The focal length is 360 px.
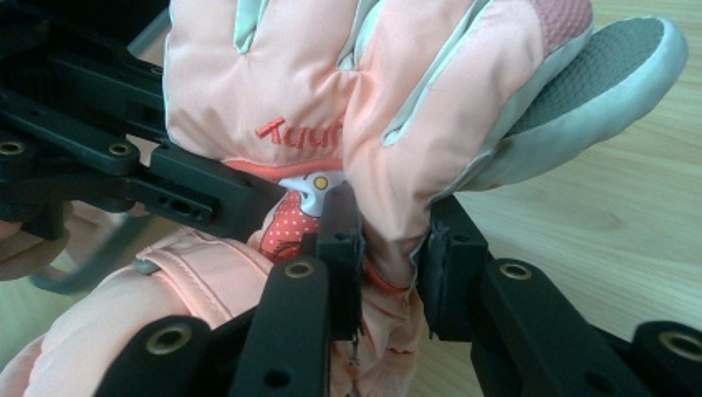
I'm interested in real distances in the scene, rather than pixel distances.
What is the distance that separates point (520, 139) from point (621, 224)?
171 mm

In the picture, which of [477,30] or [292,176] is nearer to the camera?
[477,30]

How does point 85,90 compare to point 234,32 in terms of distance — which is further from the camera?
point 85,90

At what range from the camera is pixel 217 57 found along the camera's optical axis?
0.289ft

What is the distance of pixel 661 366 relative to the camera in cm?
5.0

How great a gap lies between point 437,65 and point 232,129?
53mm

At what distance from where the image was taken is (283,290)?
61 millimetres

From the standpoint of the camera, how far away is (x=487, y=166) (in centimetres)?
8.6

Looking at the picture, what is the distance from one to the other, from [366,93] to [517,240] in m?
0.176

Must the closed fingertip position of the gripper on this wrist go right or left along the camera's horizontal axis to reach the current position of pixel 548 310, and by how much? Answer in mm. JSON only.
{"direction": "right", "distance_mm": 23}

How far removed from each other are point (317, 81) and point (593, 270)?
0.638 ft

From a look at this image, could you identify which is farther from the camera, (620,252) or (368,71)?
(620,252)

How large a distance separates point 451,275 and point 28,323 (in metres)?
0.425

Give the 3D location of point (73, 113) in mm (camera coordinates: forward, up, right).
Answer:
(113, 27, -88)

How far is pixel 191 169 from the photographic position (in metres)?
0.089

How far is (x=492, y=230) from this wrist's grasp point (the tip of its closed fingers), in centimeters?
14.3

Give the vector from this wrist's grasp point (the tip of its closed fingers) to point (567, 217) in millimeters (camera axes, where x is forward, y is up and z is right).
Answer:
(104, -5, 122)

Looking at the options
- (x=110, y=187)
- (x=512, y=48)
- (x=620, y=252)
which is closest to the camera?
(x=512, y=48)

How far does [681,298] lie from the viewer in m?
0.179

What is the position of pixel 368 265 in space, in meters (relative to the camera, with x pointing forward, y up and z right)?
(0.093, -0.017, 0.005)

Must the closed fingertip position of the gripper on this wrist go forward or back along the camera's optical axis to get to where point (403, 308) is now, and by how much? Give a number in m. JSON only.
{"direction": "back", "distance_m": 0.018}

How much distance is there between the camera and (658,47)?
0.076 m

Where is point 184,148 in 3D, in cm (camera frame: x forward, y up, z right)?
(9.9, 1.4, -4.6)

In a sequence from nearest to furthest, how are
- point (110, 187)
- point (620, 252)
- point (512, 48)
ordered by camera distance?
point (512, 48)
point (110, 187)
point (620, 252)

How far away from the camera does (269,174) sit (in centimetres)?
9.9

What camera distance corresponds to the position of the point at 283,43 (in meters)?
0.083

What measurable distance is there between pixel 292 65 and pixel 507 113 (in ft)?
0.161
